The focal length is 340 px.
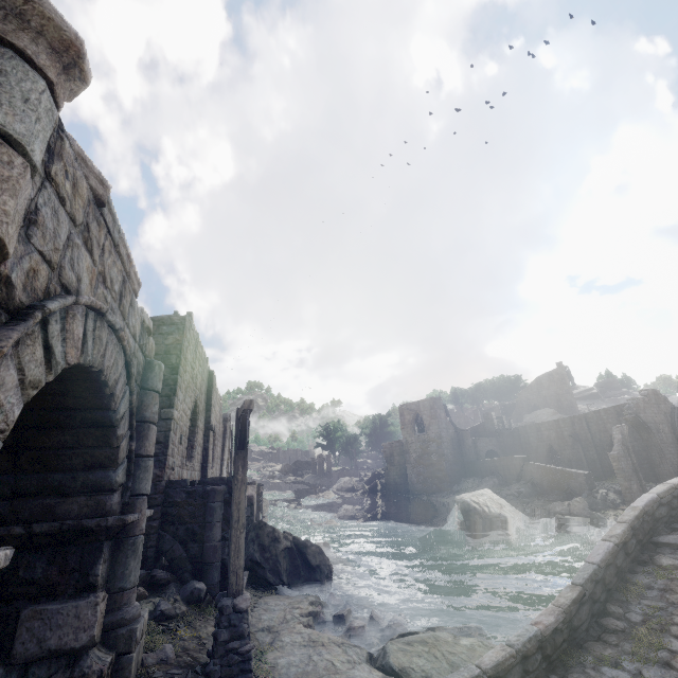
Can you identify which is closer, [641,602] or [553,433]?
[641,602]

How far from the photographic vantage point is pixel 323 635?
8398mm

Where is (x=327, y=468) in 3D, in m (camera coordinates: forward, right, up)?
(69.75, -2.29, -26.70)

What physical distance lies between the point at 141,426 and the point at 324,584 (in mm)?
11330

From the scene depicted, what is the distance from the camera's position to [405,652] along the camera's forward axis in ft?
25.2

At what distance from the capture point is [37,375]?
2832 millimetres

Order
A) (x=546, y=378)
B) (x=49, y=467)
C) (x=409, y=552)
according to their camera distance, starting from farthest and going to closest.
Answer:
(x=546, y=378)
(x=409, y=552)
(x=49, y=467)

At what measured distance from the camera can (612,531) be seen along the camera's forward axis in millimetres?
8117

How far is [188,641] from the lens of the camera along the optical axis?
6809mm

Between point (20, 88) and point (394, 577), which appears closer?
point (20, 88)

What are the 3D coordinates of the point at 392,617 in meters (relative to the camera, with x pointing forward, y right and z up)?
(10.72, 1.69, -8.79)

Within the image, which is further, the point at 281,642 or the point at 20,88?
the point at 281,642

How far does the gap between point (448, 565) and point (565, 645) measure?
55.1 feet

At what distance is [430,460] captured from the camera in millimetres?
42438

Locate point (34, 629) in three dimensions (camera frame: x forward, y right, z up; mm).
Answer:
(4465, -4011, -3830)

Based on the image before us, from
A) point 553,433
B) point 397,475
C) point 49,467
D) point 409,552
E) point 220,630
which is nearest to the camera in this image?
point 49,467

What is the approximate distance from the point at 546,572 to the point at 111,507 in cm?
2280

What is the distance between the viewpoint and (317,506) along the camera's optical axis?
44.6 m

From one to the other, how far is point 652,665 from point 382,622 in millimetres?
6970

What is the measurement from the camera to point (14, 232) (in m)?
2.01

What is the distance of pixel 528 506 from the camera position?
29.2 meters

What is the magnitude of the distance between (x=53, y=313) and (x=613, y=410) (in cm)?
4485

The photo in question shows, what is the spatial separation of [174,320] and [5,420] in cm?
998
